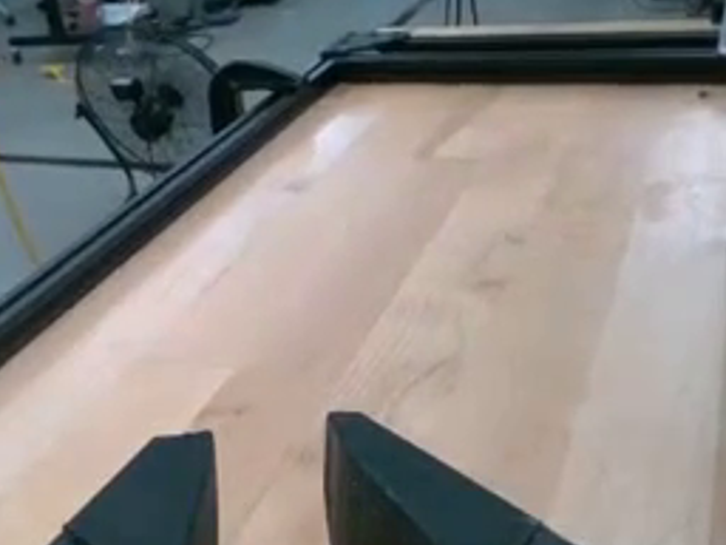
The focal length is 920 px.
Camera-to-point at (89, 285) range? -> 497 mm
What depth would a depth sensor at the camera report for the point at (625, 395)? -> 390 mm
What's the camera depth reading for the point at (52, 78)? -> 4086 mm
Camera distance of the point at (636, 461)? -> 355 mm
What's the depth to the point at (242, 29)? -> 4358 mm
how far away is the point at (242, 29) from the point at (636, 461) -> 4241 mm
please estimate depth for the point at (182, 72) -> 2463 mm
